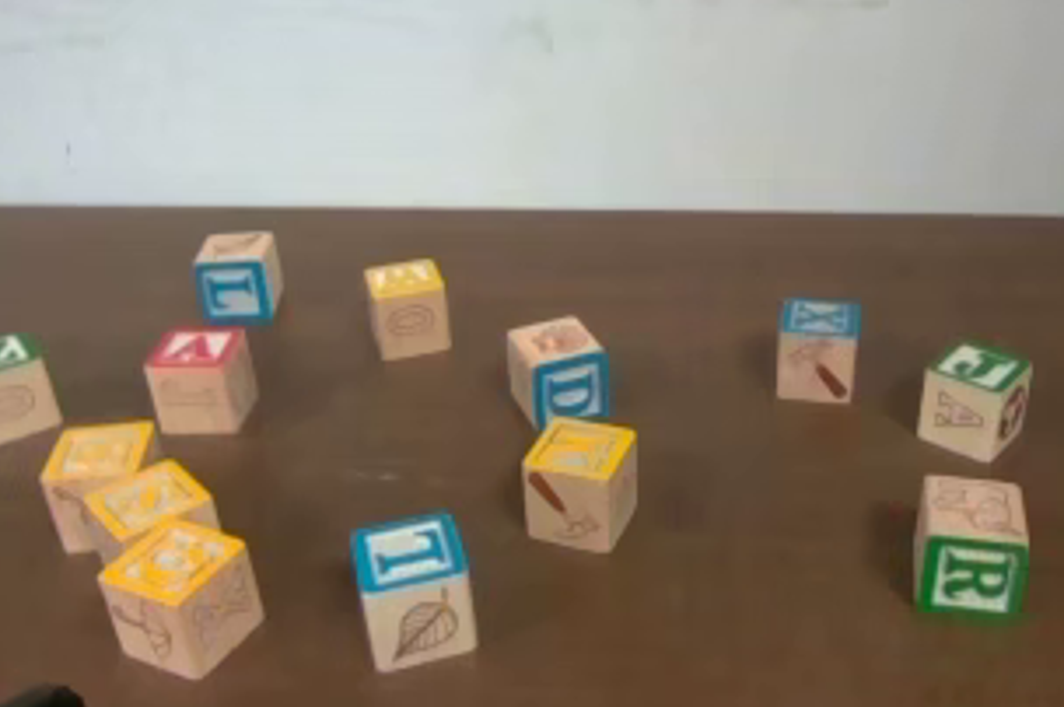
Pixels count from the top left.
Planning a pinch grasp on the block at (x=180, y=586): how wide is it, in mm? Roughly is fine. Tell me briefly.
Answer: The block at (x=180, y=586) is approximately 47 mm in width.
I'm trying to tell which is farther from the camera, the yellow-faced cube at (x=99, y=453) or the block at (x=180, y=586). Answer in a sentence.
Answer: In terms of distance to the camera, between the yellow-faced cube at (x=99, y=453) and the block at (x=180, y=586) the larger belongs to the yellow-faced cube.
